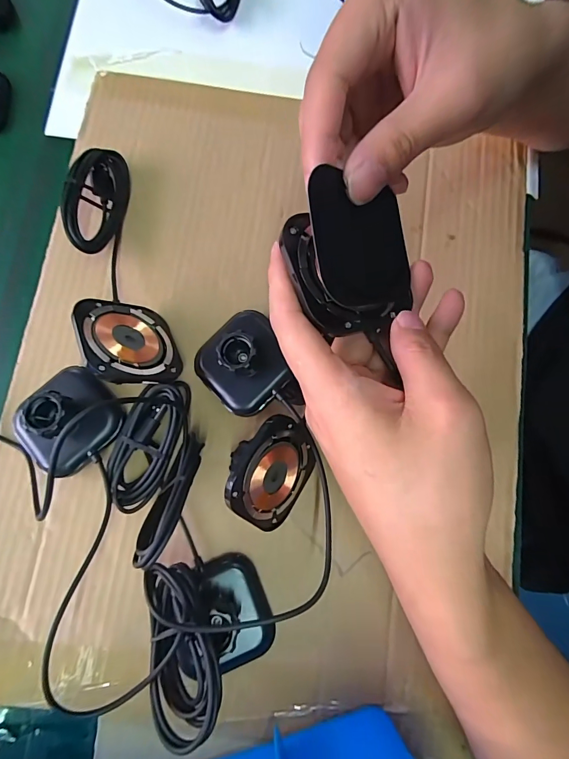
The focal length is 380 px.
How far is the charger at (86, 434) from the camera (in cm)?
23.0
